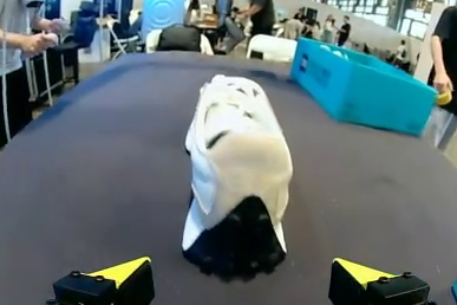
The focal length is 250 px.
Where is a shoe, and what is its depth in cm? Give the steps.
Location: (233, 235)
Edge pixels: (192, 174), (290, 177)
Size in pixels = √((290 − 192)² + (177 − 174)²) = 98 px
Physical size ≈ 7.3 cm
Distance = focal length × physical size / size in pixels = 250 × 7.3 / 98 = 18.6 cm
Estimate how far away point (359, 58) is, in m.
0.769
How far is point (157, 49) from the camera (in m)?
1.524
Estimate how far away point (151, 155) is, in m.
0.322
